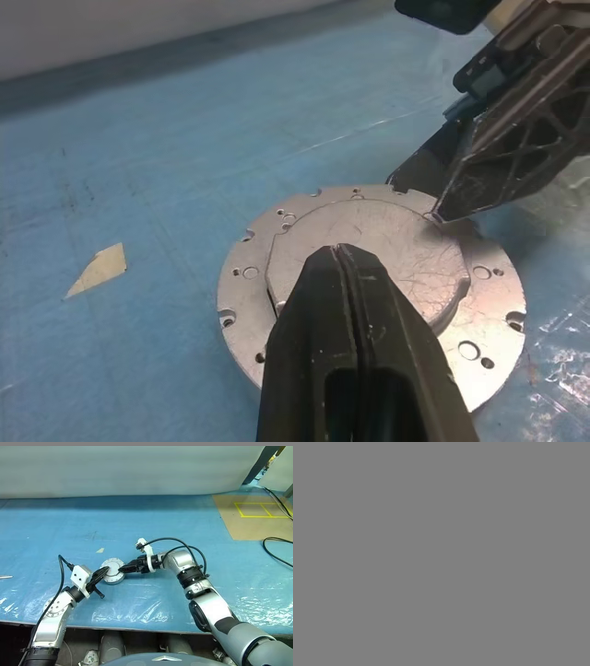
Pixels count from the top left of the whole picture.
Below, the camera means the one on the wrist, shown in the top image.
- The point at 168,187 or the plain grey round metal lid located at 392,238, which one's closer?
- the plain grey round metal lid located at 392,238
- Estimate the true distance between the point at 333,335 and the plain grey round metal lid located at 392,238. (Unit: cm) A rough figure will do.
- approximately 6 cm
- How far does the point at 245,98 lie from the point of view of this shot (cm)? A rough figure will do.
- approximately 33 cm
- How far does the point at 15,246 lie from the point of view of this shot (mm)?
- approximately 201 mm
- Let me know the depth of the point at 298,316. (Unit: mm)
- approximately 70 mm
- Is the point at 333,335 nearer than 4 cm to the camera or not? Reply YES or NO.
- NO
